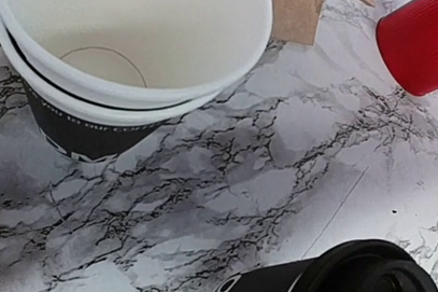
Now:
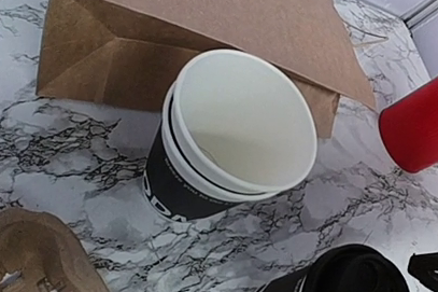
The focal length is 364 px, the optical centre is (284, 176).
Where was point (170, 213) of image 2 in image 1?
[66, 152]
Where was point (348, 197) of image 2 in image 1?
[336, 122]
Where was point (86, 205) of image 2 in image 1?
out of view
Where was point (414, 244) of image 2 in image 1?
[420, 184]
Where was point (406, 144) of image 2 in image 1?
[411, 59]
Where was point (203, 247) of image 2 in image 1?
[126, 196]
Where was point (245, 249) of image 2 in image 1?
[189, 196]
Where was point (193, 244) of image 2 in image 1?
[111, 192]
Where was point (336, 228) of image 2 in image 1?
[320, 163]
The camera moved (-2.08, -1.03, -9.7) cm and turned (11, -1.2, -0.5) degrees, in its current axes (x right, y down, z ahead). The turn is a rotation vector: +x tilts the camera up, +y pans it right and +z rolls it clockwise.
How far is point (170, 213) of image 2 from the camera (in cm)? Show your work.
Match in image 1: (66, 152)
Lens distortion: too large to triangulate
Depth by eye ≈ 25.4 cm
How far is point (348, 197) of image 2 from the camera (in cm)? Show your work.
Match in image 1: (336, 122)
Lens distortion: small
Without the rotation = (336, 122) rotated by (-11, 1.2, 0.5) degrees = (343, 193)
Parallax in x = 343 − 348 = -5 px, too small to triangulate
Depth by eye ≈ 40.6 cm
